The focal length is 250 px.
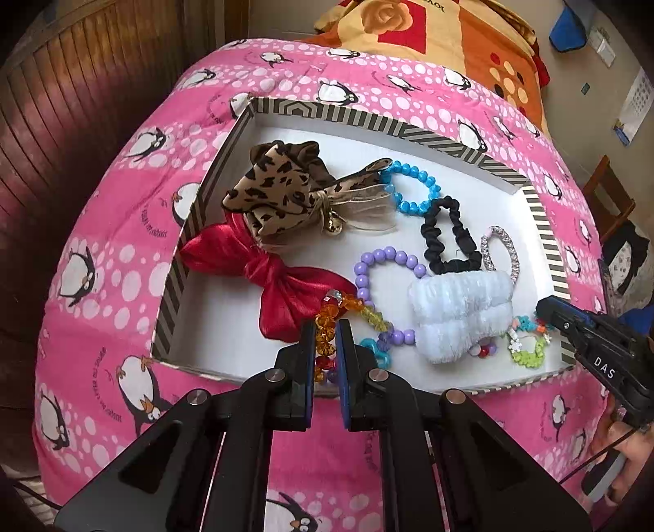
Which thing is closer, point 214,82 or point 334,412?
point 334,412

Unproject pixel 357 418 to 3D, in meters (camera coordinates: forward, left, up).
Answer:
(0.065, -0.010, -0.044)

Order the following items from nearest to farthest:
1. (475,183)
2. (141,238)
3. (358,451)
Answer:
(358,451), (141,238), (475,183)

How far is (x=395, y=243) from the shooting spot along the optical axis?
7.33 inches

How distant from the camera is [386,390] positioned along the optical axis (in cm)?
7.1

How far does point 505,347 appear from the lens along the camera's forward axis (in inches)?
6.54

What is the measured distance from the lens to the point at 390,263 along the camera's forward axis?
0.18 metres

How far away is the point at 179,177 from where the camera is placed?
17.8cm

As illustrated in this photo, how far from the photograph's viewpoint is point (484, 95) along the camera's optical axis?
0.957 ft

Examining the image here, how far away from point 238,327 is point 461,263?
169 millimetres

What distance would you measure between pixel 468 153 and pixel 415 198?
93mm

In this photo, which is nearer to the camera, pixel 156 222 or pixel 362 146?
pixel 156 222

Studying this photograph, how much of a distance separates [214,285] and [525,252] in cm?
30.4

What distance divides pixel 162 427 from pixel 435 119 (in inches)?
14.86

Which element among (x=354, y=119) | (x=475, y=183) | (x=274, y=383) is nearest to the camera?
(x=274, y=383)

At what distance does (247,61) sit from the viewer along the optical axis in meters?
0.26

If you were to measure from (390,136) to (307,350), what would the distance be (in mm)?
216

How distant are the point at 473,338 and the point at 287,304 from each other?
0.11m

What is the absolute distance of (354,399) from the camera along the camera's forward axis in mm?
72

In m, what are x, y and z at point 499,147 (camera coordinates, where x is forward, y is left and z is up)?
(0.278, -0.265, 0.181)

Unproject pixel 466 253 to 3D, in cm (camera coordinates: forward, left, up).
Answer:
(18.9, -12.1, 1.2)

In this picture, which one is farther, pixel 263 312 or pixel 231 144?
pixel 231 144

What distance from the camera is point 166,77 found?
32.5 cm
